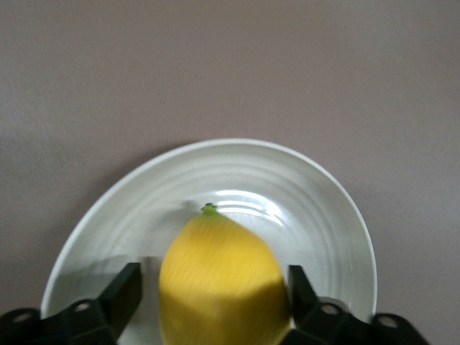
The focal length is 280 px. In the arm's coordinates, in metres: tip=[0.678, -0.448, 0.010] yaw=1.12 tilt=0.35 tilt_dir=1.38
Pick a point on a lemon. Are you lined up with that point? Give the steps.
Lemon: at (222, 280)
Going straight down, the gripper lands at: (214, 280)
Error right in the image ≈ -0.007 m (as if seen from straight overhead; perspective puts the point's pixel right of the landing spot)
Error up in the image ≈ 0.014 m
Image right, in the arm's axes = (cos(yaw), sin(yaw)) = (cos(1.12), sin(1.12)) = (0.436, 0.900)
Image up, in the arm's axes = (-sin(yaw), cos(yaw)) = (-0.900, 0.436)
Move = error right * image right + error up * image up = -0.007 * (0.436, 0.900) + 0.014 * (-0.900, 0.436) = (-0.016, 0.000) m
New position = tip + move = (0.678, -0.448) + (-0.016, 0.000) = (0.662, -0.448) m
Length of the move = sqrt((-0.016)^2 + 0.000^2) = 0.016 m
Lined up (within 0.02 m)? 0.016 < 0.02, so yes
